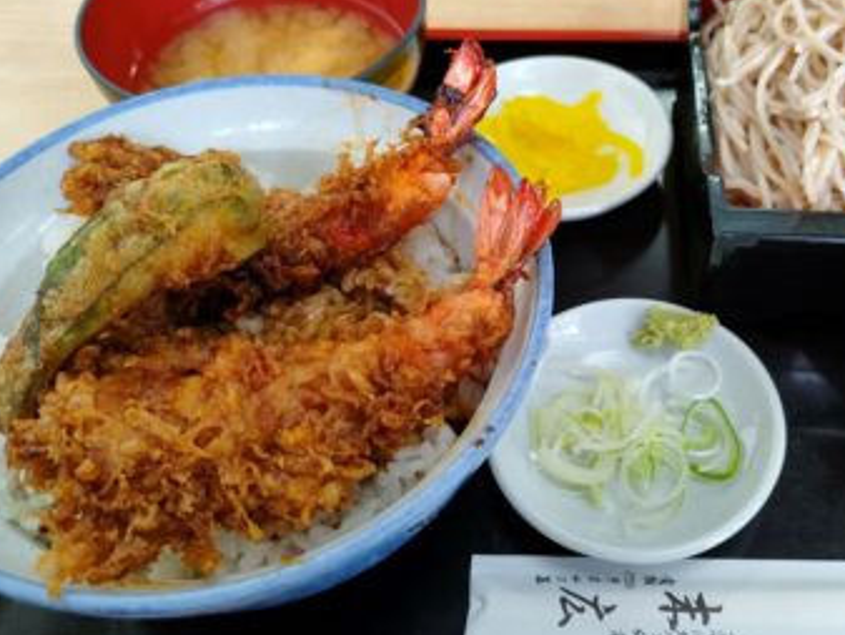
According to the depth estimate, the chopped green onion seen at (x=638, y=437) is 33.6 cm from the camera.
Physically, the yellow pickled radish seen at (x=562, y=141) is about 6.2 cm in length.
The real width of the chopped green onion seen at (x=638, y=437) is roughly 6.1 cm.
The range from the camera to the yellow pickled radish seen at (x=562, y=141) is 40.9 cm.
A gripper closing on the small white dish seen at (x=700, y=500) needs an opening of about 8.4 cm.
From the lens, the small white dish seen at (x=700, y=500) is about 32.8 cm away.
